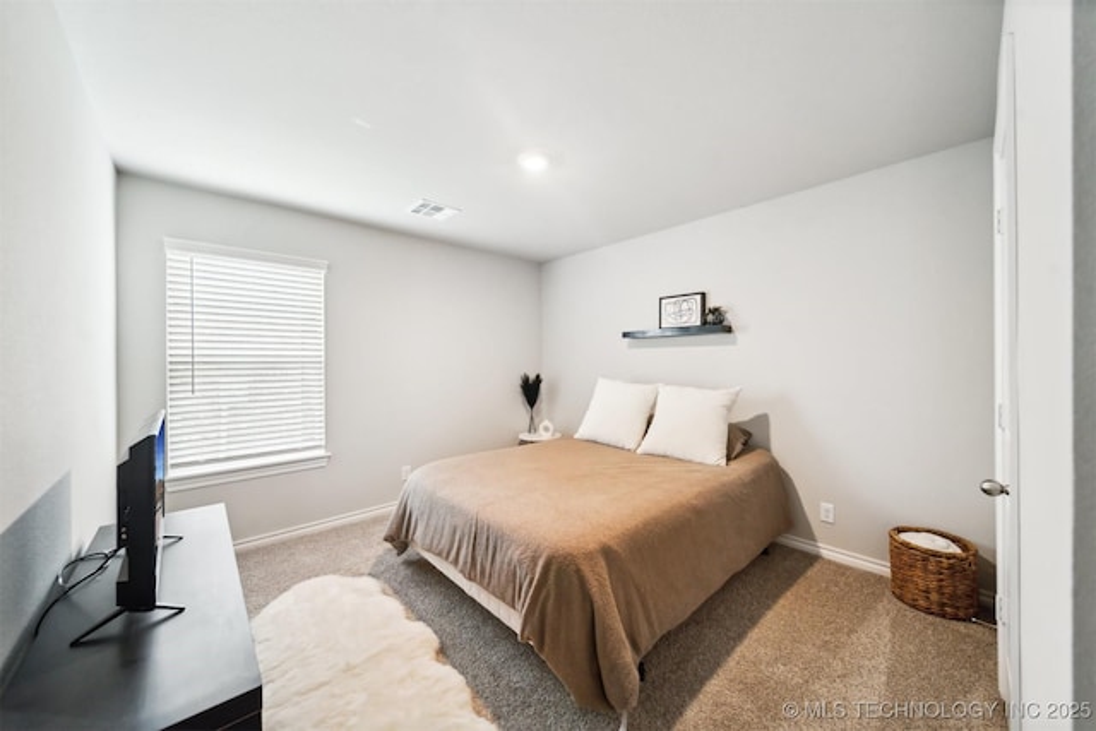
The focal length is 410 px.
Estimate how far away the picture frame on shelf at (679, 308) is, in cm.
334.2
